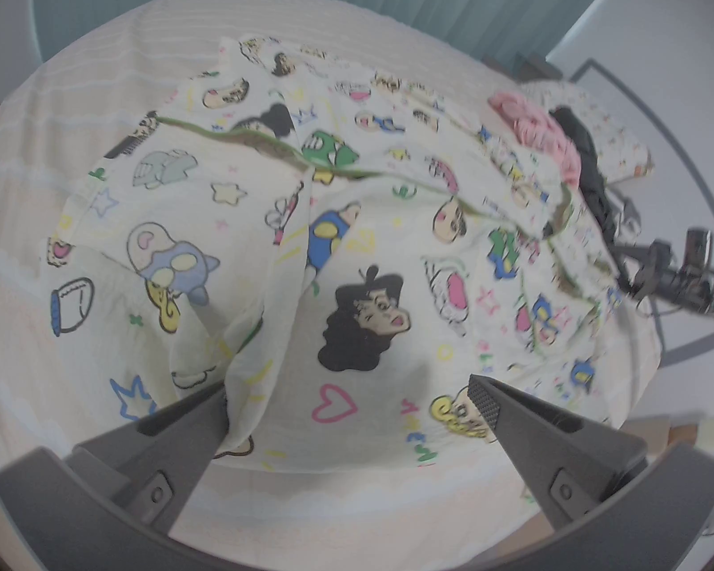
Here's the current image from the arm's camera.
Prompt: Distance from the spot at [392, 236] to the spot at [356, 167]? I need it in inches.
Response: 2.3

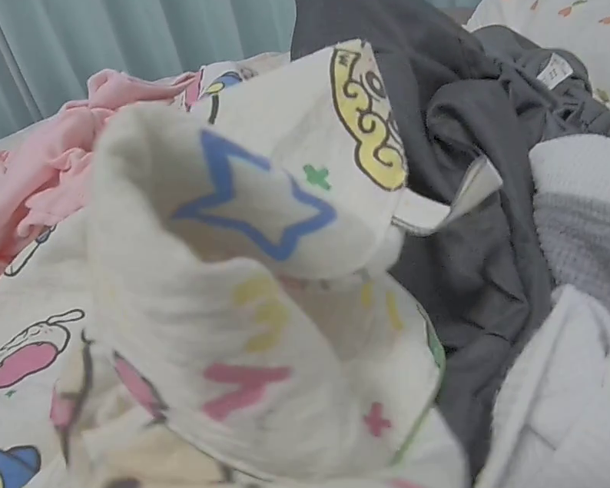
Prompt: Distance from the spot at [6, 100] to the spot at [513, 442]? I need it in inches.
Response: 67.4

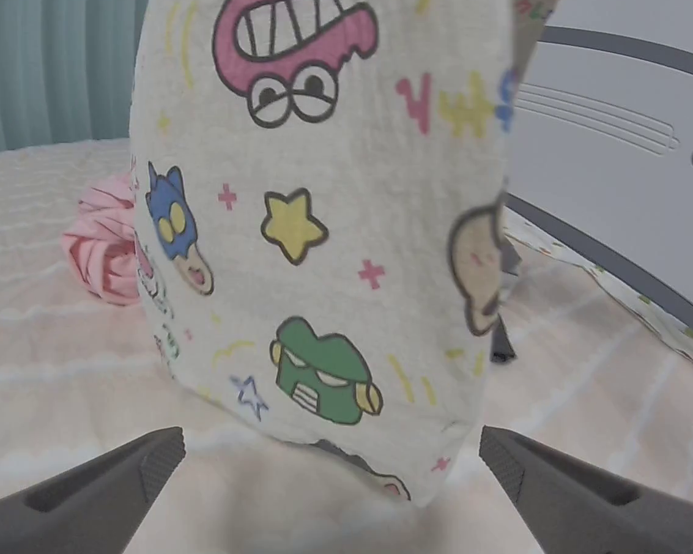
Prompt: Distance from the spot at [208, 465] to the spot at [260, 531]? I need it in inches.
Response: 1.9

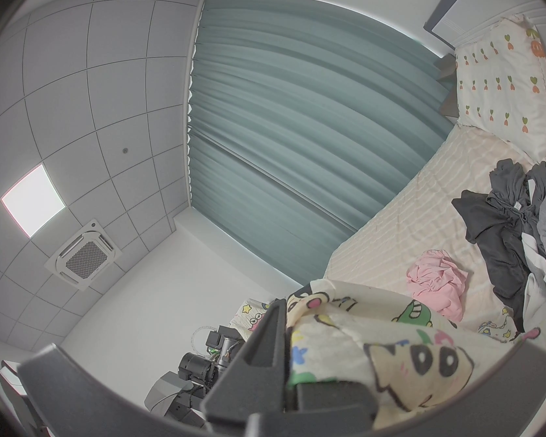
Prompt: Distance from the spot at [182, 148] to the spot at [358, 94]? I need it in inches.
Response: 94.3

